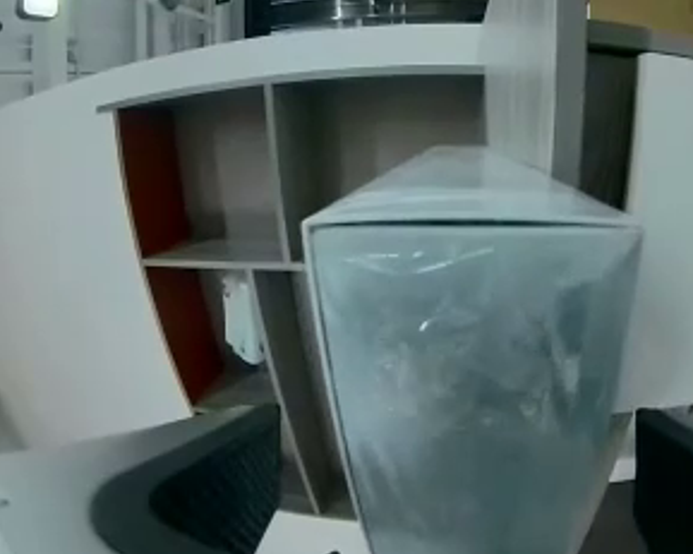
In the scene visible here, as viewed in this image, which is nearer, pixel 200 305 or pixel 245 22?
pixel 200 305

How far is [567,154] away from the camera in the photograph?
10.1 centimetres

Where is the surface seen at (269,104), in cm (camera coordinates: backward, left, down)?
(-44.6, 10.6, -21.6)

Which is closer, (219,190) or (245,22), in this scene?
(219,190)

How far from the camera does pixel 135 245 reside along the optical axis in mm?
601

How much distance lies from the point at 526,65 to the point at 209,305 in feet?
2.456

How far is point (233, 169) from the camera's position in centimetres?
63.7

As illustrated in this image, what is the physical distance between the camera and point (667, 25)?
15.53 inches

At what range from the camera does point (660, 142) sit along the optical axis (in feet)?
0.351

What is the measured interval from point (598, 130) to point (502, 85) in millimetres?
113

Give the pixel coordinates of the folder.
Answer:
(468, 420)

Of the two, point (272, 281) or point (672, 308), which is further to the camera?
point (272, 281)

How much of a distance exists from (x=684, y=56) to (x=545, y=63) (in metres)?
0.081

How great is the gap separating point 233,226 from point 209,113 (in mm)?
203

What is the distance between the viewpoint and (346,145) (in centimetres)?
56.2

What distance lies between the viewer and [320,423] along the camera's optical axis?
795 millimetres

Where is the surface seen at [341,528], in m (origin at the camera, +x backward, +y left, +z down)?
(-1.014, 0.050, 0.753)

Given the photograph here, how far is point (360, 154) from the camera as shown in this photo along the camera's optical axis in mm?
562
